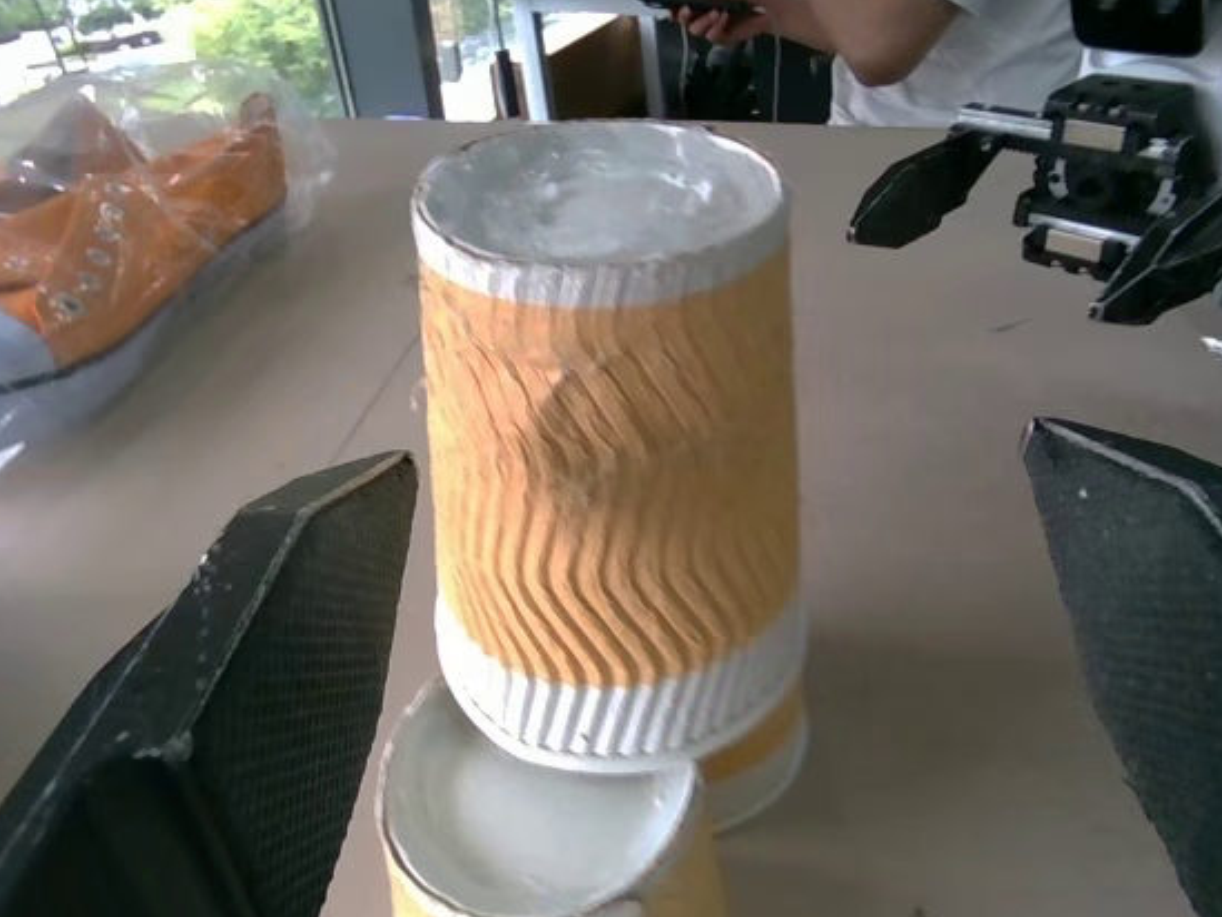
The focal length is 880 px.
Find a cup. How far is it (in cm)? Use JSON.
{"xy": [608, 334], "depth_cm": 12.1}
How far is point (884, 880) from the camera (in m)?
0.202
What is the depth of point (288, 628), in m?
0.068
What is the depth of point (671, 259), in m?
0.120
